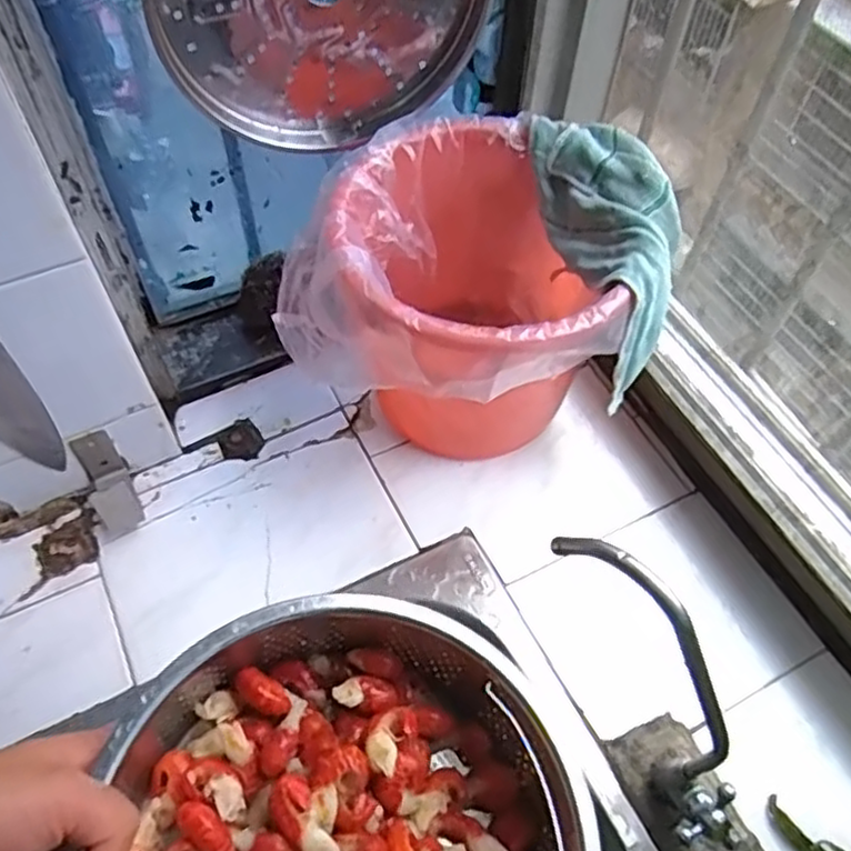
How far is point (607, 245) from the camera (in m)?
0.509
